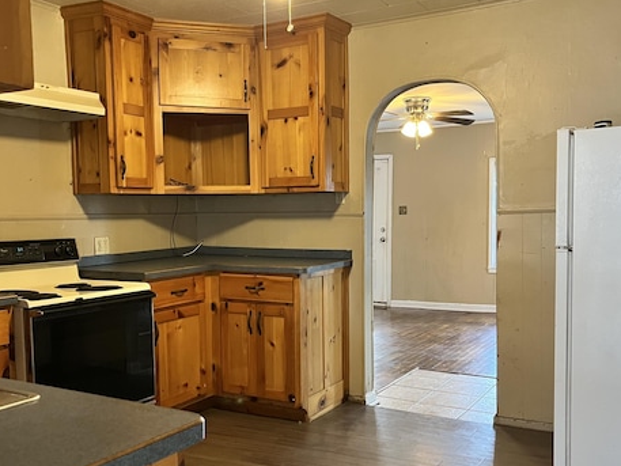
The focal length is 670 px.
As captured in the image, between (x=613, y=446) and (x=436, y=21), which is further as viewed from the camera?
(x=436, y=21)

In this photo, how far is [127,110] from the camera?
12.6ft

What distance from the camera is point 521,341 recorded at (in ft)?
12.3

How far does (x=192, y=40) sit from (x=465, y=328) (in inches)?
168

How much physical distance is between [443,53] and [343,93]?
658mm

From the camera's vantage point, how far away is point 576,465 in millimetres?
2662

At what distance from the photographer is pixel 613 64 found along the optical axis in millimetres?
3470

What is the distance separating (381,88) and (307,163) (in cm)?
67

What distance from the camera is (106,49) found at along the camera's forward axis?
147 inches

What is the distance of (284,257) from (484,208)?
4136 millimetres

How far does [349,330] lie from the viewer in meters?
4.28

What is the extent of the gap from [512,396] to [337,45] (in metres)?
2.33

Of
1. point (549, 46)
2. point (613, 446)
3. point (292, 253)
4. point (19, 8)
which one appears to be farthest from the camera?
point (292, 253)

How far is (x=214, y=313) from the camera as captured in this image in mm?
4075

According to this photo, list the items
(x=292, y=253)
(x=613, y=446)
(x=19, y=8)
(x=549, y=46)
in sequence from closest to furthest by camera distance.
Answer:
(x=19, y=8), (x=613, y=446), (x=549, y=46), (x=292, y=253)

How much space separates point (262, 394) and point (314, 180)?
132cm

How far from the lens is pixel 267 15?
396cm

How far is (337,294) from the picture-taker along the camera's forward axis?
420 centimetres

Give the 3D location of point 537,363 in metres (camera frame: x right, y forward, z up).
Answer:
(1.27, 3.69, -0.73)

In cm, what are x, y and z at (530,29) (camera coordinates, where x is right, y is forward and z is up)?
(120, 369, 111)

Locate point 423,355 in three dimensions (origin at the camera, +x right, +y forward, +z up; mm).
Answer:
(957, 5612, -1038)

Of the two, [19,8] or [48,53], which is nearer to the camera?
[19,8]
